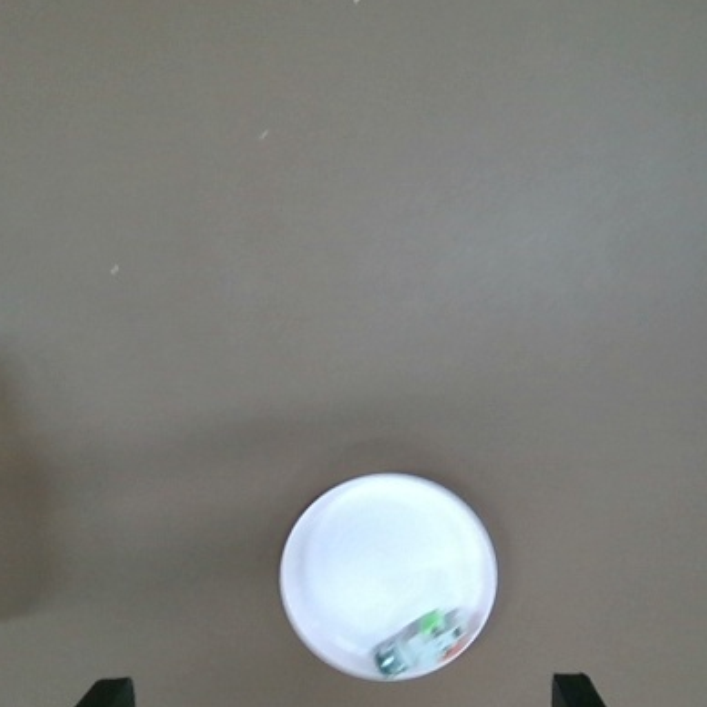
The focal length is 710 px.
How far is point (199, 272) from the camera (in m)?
0.59
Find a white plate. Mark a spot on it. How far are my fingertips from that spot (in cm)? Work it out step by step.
Where the fingertips would meet: at (344, 689), depth ≈ 16.4 cm
White plate: at (389, 549), depth ≈ 61.5 cm
Ahead = object depth − fingertip depth = 61.5 − 16.4 = 45.1 cm
Right of the fingertips ≈ 0.9 cm
Down from the fingertips ≈ 4.1 cm
Straight-line distance = √(ahead² + right² + down²) = √(45.1² + 0.9² + 4.1²) = 45.3 cm
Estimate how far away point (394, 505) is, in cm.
60.7
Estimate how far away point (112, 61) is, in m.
0.56
